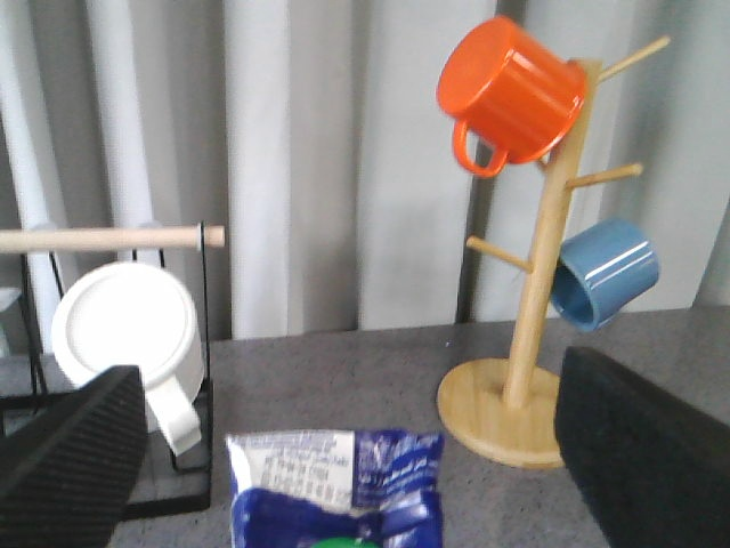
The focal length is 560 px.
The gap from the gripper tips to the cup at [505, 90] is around 27.9 centimeters.
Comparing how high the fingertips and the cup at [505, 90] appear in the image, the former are lower.
